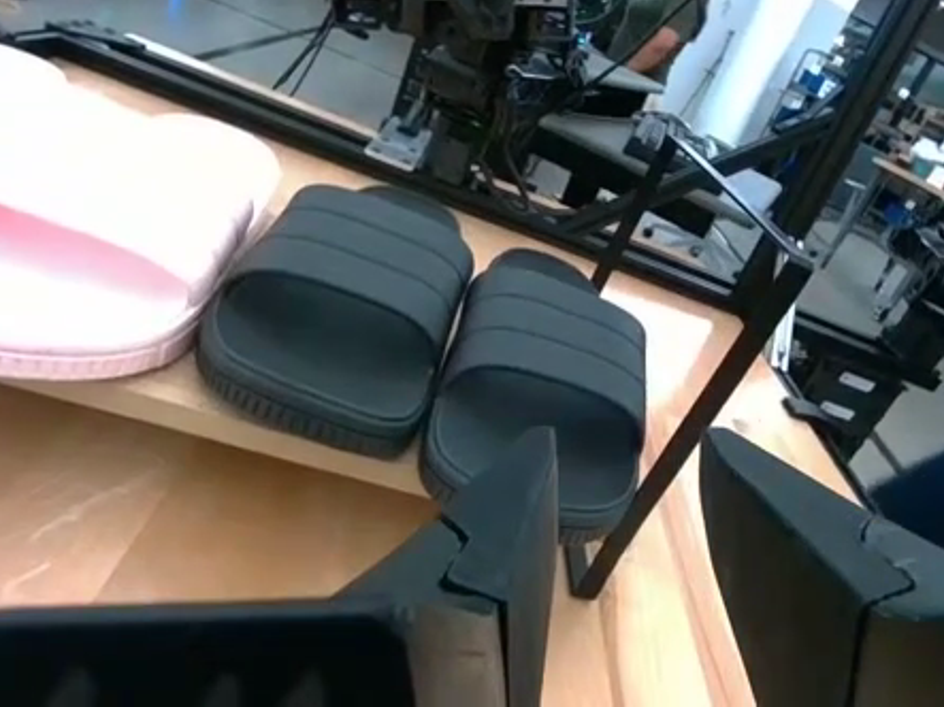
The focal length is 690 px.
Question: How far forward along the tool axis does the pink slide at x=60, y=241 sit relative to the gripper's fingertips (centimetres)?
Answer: 14.4 cm

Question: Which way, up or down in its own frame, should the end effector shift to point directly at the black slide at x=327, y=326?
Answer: down

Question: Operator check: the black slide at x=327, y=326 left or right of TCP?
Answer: left

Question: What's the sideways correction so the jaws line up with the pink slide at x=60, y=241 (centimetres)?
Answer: 19.2 cm left

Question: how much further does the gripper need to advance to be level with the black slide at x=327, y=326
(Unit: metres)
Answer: 0.161 m

